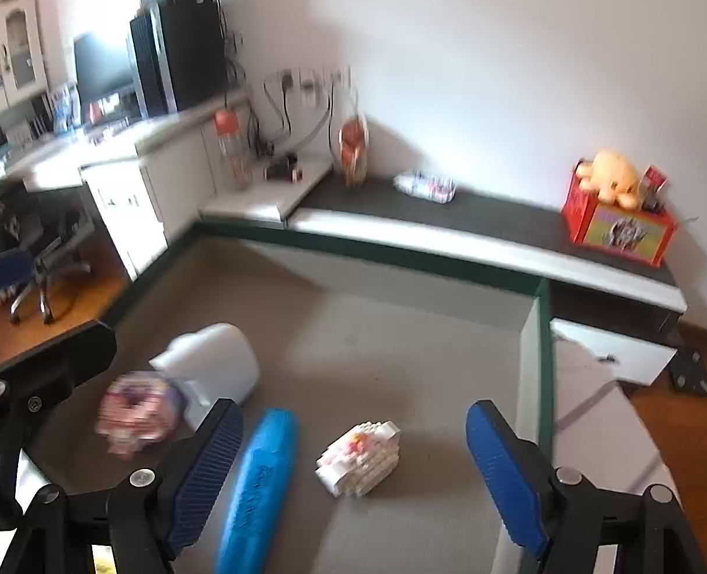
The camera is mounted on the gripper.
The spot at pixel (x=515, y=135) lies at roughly 96.1 cm from the camera.
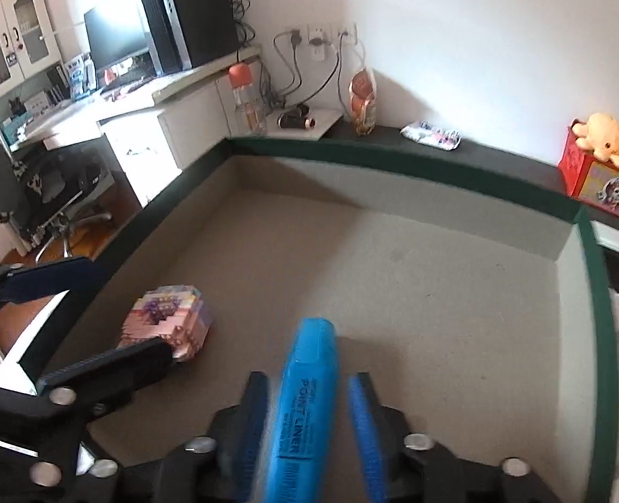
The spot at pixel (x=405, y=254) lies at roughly 21.6 cm from the camera.
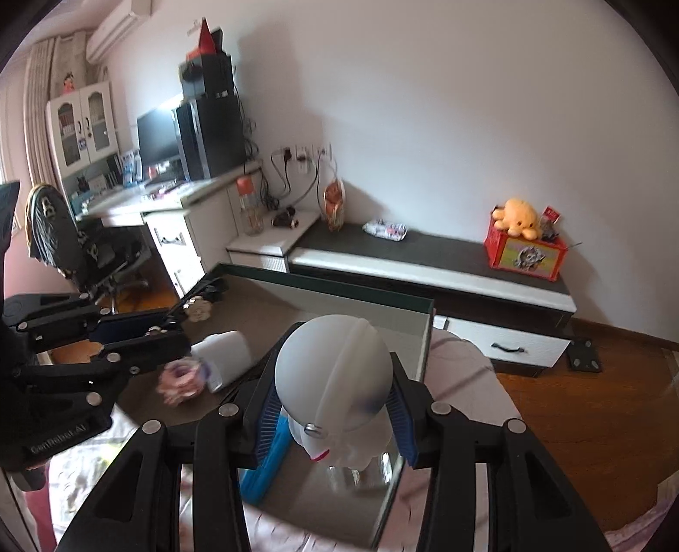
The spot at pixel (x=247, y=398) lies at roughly 8.0 cm from the camera.
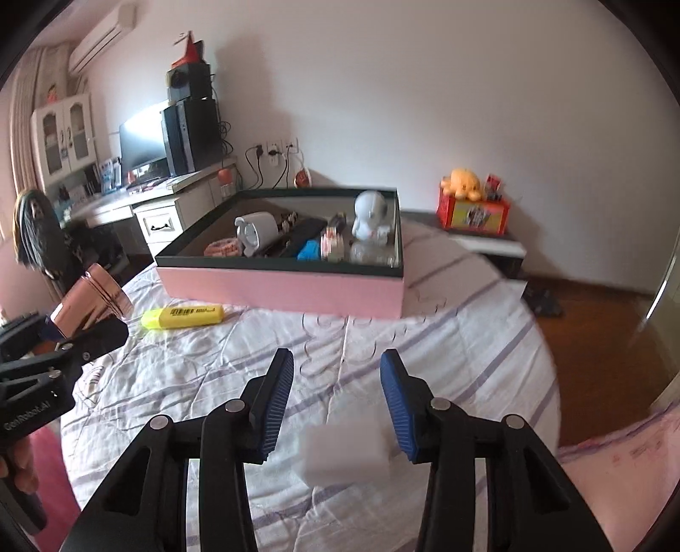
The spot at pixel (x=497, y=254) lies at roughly 98.5 cm from the camera.
